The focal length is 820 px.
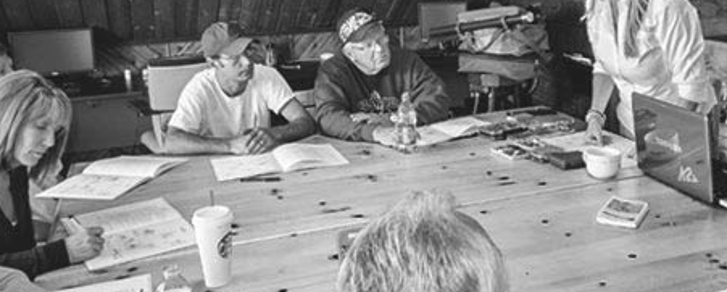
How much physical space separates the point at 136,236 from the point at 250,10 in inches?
145

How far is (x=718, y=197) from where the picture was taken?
211 cm

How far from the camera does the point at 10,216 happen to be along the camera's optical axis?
6.89 ft

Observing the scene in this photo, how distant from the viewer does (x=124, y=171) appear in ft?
8.87

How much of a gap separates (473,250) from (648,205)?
1292mm

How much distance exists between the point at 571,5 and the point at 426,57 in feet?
3.50

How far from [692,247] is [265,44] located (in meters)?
4.31

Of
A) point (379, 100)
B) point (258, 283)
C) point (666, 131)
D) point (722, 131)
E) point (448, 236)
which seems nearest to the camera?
point (448, 236)

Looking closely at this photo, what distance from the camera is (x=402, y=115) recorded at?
2942mm

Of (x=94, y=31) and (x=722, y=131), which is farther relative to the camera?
(x=722, y=131)

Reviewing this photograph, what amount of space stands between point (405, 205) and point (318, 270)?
0.83 meters

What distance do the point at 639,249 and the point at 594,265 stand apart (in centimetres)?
15

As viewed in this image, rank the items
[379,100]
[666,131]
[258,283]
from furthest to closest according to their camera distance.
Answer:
1. [379,100]
2. [666,131]
3. [258,283]

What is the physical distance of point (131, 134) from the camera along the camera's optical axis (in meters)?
5.52

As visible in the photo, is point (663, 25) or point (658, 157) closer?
point (658, 157)

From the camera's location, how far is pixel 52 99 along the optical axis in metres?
2.04

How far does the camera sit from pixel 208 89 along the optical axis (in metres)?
3.42

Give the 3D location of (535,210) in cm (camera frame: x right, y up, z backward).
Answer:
(46, -17, -218)

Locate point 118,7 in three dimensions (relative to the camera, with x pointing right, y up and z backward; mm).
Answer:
(-1562, 888, -5308)

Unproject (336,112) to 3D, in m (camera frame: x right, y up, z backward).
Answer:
(-0.11, 0.13, -3.24)

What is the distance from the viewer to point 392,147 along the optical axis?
292cm

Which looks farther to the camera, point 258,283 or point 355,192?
point 355,192

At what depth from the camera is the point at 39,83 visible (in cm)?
204
